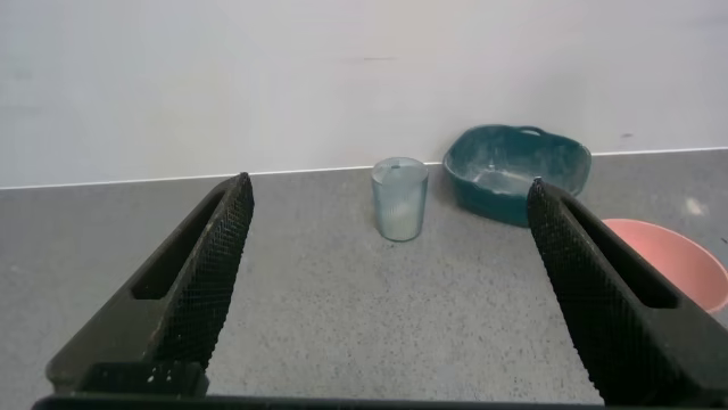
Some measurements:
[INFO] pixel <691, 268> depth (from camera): 42.9 centimeters
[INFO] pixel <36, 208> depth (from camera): 74.3 centimeters
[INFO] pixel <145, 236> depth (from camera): 64.4 centimeters
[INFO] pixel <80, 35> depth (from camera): 64.3 centimeters
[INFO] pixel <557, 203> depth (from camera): 10.2 centimeters
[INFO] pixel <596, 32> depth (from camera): 61.1 centimeters
